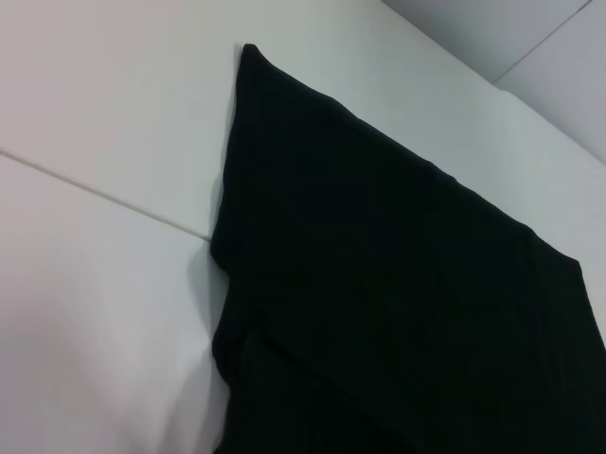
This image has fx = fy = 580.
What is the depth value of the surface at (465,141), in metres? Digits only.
0.779
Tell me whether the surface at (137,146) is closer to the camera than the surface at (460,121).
yes
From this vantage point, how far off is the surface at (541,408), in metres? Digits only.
0.527
